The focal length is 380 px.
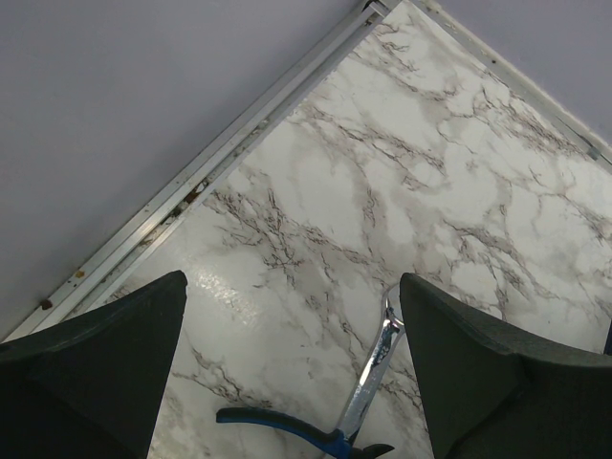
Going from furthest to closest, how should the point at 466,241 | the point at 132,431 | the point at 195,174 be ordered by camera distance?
the point at 466,241 > the point at 195,174 > the point at 132,431

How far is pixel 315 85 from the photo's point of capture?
0.413 m

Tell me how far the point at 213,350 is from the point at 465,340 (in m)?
0.271

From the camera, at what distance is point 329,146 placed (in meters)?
0.395

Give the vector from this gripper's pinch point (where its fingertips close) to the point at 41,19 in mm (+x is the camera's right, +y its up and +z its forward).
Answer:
(-112, 114, 16)

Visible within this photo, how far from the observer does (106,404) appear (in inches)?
3.58

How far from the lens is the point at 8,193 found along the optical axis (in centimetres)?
21.1

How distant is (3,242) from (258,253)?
7.35 inches

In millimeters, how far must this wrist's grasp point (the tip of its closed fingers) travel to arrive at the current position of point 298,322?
202

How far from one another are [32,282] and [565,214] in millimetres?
554

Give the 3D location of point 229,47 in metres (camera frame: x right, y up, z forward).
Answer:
(-0.066, 0.154, 0.306)

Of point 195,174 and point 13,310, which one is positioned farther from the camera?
point 195,174

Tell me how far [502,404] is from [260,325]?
27.9 centimetres

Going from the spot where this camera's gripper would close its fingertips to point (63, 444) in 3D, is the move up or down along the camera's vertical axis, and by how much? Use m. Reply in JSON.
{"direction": "down", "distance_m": 0.024}

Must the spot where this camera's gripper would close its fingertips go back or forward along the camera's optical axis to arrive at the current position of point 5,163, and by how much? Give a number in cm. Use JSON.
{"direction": "forward", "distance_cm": 4.8}

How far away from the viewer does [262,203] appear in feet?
1.190

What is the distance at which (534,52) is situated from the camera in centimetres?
47.1

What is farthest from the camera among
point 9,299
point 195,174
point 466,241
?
point 466,241

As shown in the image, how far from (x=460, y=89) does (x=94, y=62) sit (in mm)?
405

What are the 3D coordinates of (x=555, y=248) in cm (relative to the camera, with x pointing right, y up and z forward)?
(28.6, -1.6, 43.2)

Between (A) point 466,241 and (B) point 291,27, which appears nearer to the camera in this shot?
(B) point 291,27

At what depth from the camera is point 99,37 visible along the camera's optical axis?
0.645 ft

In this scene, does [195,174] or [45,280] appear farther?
[195,174]

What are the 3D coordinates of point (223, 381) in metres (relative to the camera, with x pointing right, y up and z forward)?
(-0.073, -0.124, 0.315)

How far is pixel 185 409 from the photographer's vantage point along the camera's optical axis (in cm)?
30.3

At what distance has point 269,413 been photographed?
1.008 feet

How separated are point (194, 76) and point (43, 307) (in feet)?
0.778
